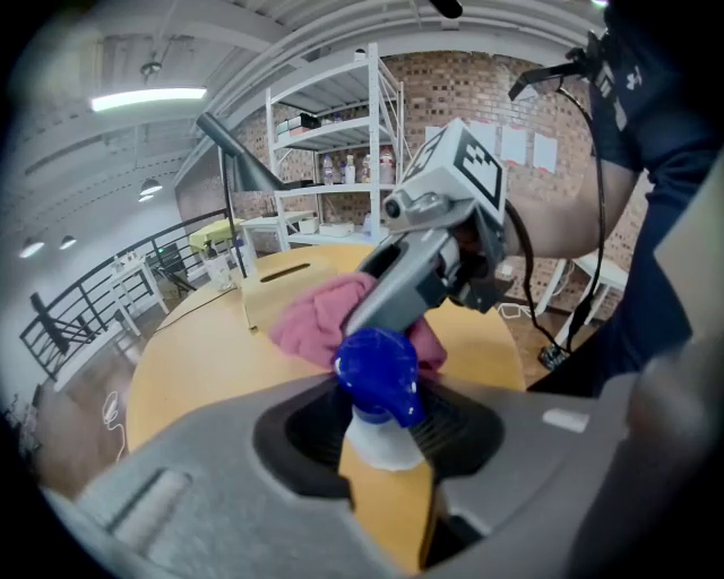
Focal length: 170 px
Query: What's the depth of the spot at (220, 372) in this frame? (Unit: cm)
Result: approx. 24.2 cm
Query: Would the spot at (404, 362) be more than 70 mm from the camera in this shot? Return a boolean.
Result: true
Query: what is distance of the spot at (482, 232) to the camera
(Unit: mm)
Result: approx. 96 mm
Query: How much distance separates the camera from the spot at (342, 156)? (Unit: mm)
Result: approx. 1391 mm
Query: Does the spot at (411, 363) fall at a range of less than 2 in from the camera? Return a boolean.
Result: false
